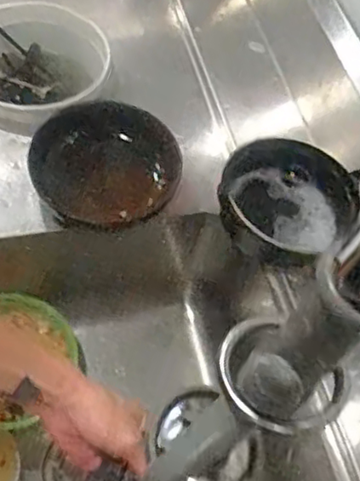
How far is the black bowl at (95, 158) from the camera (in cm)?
83.8
